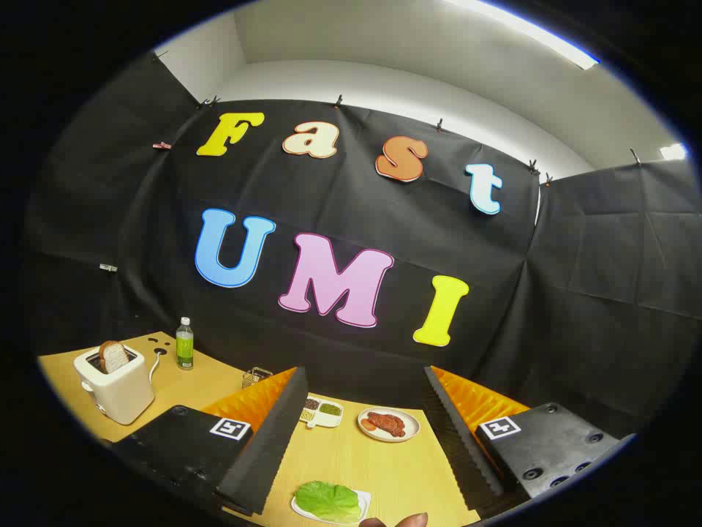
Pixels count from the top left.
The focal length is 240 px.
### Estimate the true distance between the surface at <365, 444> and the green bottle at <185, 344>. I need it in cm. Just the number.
65.0

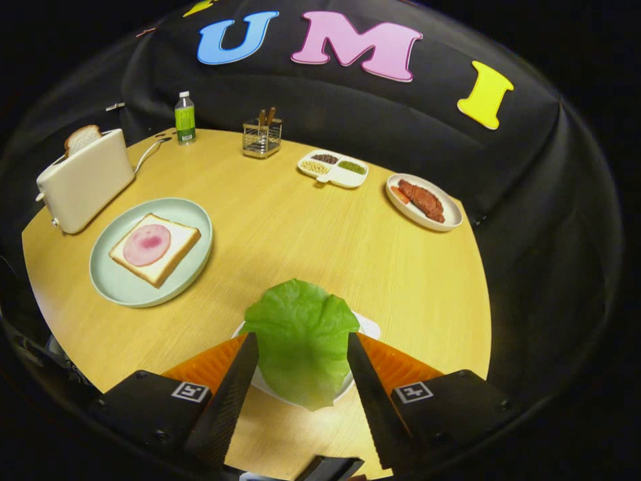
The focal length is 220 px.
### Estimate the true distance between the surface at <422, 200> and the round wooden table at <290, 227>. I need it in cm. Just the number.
30.2

